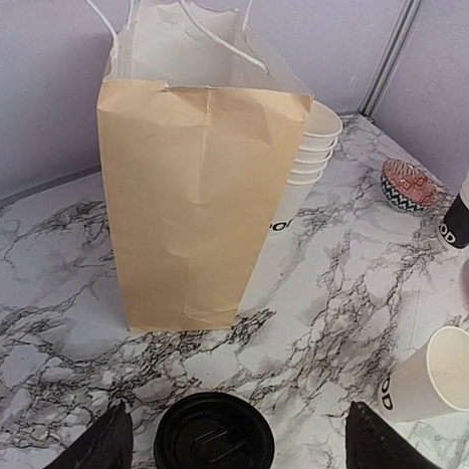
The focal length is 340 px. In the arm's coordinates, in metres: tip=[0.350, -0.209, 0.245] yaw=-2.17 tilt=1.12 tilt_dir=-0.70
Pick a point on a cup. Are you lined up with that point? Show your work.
Cup: pixel (444, 379)
Going straight down, the gripper lands at: (194, 456)
Gap right in the picture ≈ 0.265 m
Gap up in the picture ≈ 0.060 m
Picture right, in the arm's axes = (cos(yaw), sin(yaw)) = (cos(-2.17), sin(-2.17)) = (-0.564, -0.826)
Picture up, in the arm's axes = (-sin(yaw), cos(yaw)) = (0.826, -0.564)
Move = gap right × picture right + gap up × picture up = 0.265 × (-0.564, -0.826) + 0.060 × (0.826, -0.564) = (-0.100, -0.253) m
Target = tip + move = (0.350, -0.209) + (-0.100, -0.253) = (0.250, -0.462) m
Distance to move = √((-0.100)² + (-0.253)²) = 0.272 m
Lined up (within 0.02 m)? 0.272 ≥ 0.02, so no
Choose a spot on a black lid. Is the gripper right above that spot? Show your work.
Black lid: pixel (212, 437)
Going straight down, the gripper lands at: (194, 456)
Gap right in the picture ≈ 0.014 m
Gap up in the picture ≈ 0.017 m
Picture right, in the arm's axes = (cos(yaw), sin(yaw)) = (cos(-2.17), sin(-2.17)) = (-0.564, -0.826)
Picture up, in the arm's axes = (-sin(yaw), cos(yaw)) = (0.826, -0.564)
Move = gap right × picture right + gap up × picture up = 0.014 × (-0.564, -0.826) + 0.017 × (0.826, -0.564) = (0.006, -0.021) m
Target = tip + move = (0.350, -0.209) + (0.006, -0.021) = (0.356, -0.230) m
Distance to move = √(0.006² + (-0.021)²) = 0.022 m
Lined up (within 0.02 m)? 0.022 ≥ 0.02, so no
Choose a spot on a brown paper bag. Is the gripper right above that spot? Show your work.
Brown paper bag: pixel (201, 120)
Going straight down, the gripper lands at: (194, 456)
Gap right in the picture ≈ -0.021 m, after correcting for the viewing angle (in raw pixels, the point is right of the landing spot)
Gap up in the picture ≈ 0.137 m
Picture right, in the arm's axes = (cos(yaw), sin(yaw)) = (cos(-2.17), sin(-2.17)) = (-0.564, -0.826)
Picture up, in the arm's axes = (-sin(yaw), cos(yaw)) = (0.826, -0.564)
Move = gap right × picture right + gap up × picture up = -0.021 × (-0.564, -0.826) + 0.137 × (0.826, -0.564) = (0.125, -0.060) m
Target = tip + move = (0.350, -0.209) + (0.125, -0.060) = (0.475, -0.269) m
Distance to move = √(0.125² + (-0.060)²) = 0.139 m
Lined up (within 0.02 m)? 0.139 ≥ 0.02, so no
